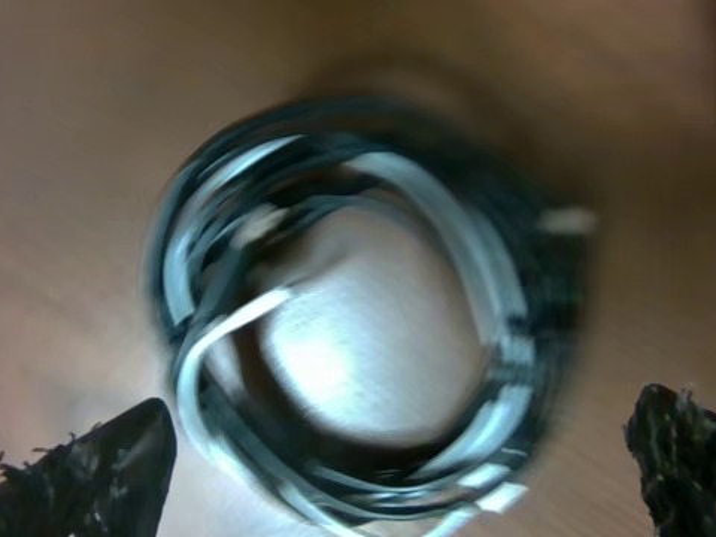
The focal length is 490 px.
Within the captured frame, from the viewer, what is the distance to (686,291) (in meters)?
0.161

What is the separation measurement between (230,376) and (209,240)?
5.8cm

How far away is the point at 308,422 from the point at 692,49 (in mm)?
193

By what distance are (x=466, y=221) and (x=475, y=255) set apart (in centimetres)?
1.3

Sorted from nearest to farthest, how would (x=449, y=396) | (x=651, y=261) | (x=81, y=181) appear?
(x=651, y=261), (x=449, y=396), (x=81, y=181)

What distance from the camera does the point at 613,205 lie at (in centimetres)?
16.3

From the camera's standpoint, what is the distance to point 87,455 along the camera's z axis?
8.0cm

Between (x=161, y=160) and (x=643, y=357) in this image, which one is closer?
(x=643, y=357)

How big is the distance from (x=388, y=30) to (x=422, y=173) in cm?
5.3

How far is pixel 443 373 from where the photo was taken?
18.2cm

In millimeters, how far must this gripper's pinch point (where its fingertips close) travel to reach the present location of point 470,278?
94

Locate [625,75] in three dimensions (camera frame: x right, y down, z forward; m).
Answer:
(0.091, -0.066, 0.158)

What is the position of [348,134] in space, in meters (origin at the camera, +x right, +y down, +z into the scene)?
(-0.003, -0.049, 0.178)

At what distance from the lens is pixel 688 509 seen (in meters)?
0.074

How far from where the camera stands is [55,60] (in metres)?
0.203

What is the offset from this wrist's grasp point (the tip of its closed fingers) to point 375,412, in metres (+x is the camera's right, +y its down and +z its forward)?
(0.001, 0.022, 0.095)

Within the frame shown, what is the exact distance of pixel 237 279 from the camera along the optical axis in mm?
184

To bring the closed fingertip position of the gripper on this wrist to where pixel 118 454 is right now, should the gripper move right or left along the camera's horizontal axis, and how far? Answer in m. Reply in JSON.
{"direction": "left", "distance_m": 0.048}

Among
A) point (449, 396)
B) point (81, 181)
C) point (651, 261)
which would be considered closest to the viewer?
point (651, 261)

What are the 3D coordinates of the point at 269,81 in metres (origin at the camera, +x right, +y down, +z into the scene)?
(-0.033, -0.071, 0.185)

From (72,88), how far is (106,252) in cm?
6.8

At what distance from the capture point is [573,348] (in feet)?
0.560

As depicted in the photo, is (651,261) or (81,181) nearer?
(651,261)

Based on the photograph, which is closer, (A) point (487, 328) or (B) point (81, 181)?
(A) point (487, 328)

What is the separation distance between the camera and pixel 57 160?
0.683 feet

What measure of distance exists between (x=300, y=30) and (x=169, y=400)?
15.7 centimetres

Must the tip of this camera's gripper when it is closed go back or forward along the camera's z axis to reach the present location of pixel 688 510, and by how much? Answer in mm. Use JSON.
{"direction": "back", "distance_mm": 20}
